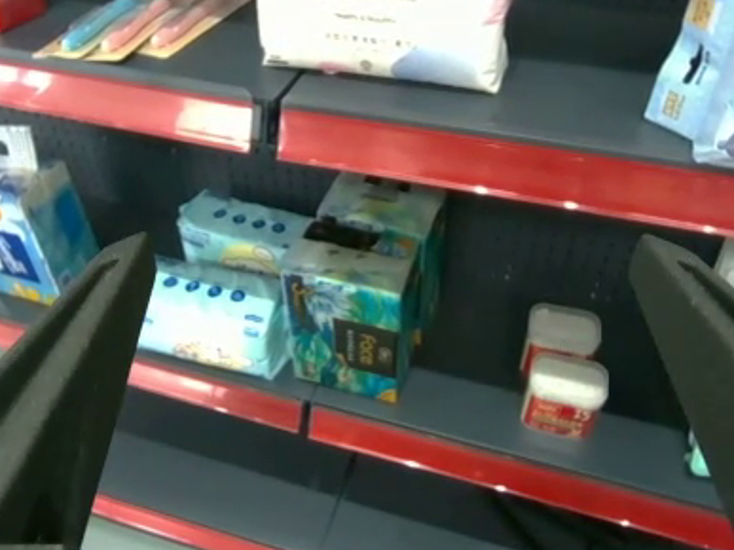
- What is the true 3D distance from the surface at x=353, y=82 to the surface at x=255, y=93?
- approximately 3.2 inches
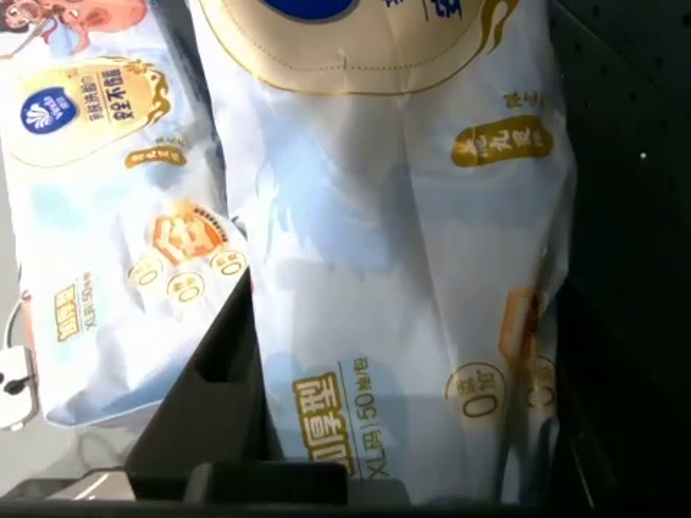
- What is the true 3D distance from the surface at x=671, y=334 to the surface at x=55, y=202?
- approximately 11.4 inches
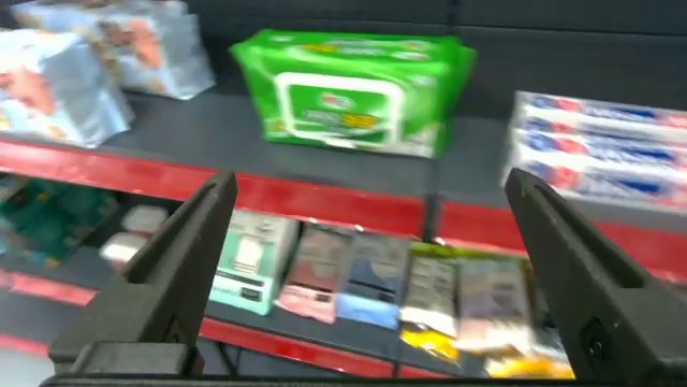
- What is the true 3D distance from the surface at x=360, y=67 to the surface at x=263, y=188?
- approximately 5.9 inches
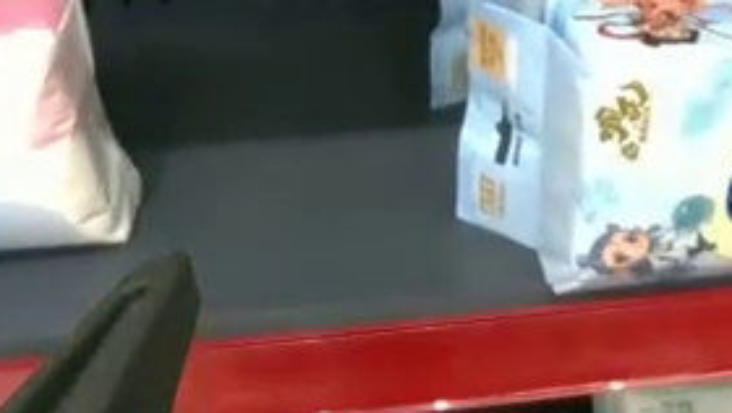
- What is the true 3D distance from the surface at x=171, y=233 to the surface at x=636, y=11?
- approximately 8.6 inches
